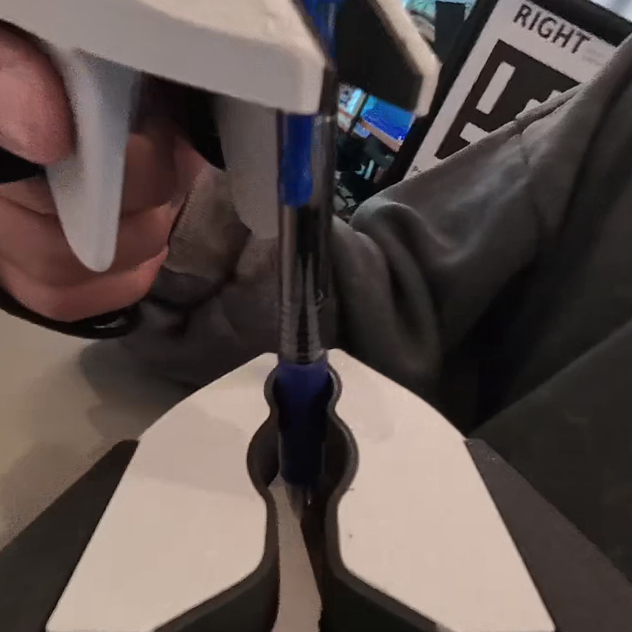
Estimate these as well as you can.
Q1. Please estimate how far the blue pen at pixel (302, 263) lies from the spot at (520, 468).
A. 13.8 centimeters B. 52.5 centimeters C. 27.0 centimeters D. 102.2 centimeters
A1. C. 27.0 centimeters

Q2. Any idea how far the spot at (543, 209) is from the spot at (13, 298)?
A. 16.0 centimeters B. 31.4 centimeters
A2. B. 31.4 centimeters

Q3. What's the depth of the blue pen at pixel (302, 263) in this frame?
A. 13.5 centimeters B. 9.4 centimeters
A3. B. 9.4 centimeters

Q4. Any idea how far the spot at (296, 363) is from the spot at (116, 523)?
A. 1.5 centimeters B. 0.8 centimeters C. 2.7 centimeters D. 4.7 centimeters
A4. D. 4.7 centimeters

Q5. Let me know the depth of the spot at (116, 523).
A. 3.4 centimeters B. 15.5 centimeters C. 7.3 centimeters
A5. C. 7.3 centimeters

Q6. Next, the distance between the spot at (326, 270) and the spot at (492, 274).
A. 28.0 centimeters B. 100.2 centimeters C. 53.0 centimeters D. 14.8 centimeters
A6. A. 28.0 centimeters

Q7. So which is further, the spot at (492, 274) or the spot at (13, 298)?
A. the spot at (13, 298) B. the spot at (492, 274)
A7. B. the spot at (492, 274)

